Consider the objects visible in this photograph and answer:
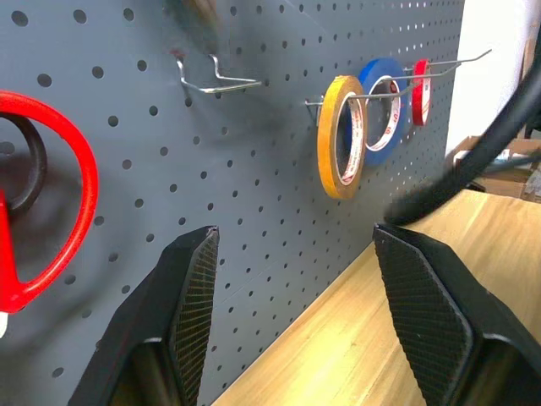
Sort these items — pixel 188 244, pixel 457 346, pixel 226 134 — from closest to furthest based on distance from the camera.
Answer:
pixel 457 346
pixel 188 244
pixel 226 134

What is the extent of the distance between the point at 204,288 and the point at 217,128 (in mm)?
150

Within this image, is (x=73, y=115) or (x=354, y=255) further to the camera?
(x=354, y=255)

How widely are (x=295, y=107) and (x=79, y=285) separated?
19.5 cm

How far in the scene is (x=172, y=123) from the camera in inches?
7.55

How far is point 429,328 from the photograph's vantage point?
0.071m

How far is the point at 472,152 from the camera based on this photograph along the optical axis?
78 millimetres

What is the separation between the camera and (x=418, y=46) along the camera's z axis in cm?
40.7

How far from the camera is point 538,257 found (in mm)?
406

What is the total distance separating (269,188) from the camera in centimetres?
26.7

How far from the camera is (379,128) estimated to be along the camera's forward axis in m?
0.379

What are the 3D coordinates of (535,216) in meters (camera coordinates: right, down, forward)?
(0.383, 0.017, 0.474)

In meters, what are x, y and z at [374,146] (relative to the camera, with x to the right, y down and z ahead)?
(0.119, -0.066, 0.377)

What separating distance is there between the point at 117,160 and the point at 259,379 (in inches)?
9.13

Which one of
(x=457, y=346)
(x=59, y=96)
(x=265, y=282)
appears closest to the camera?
(x=457, y=346)

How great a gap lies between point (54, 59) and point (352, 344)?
1.048ft

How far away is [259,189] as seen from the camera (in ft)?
0.852

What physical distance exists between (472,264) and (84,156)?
1.405ft

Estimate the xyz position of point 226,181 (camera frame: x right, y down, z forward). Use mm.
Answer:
(-31, -16, 232)

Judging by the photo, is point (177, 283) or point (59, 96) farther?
point (59, 96)

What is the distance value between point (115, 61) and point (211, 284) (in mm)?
129

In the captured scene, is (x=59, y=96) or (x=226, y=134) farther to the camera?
(x=226, y=134)

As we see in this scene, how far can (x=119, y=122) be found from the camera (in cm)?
16.9
